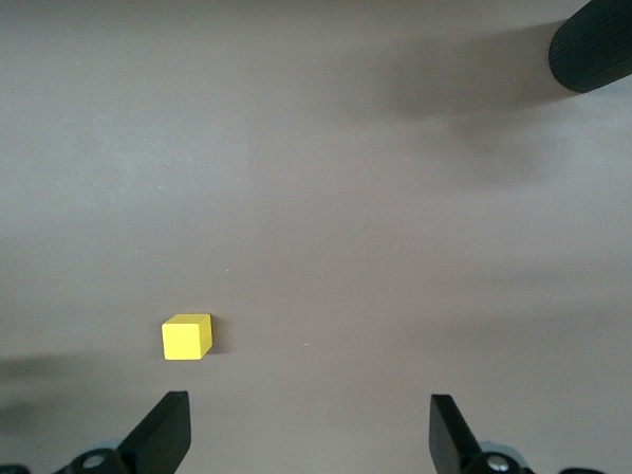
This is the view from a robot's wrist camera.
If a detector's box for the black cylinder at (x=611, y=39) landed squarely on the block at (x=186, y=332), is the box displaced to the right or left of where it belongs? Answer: left
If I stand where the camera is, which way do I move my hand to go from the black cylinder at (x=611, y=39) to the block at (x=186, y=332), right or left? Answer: left
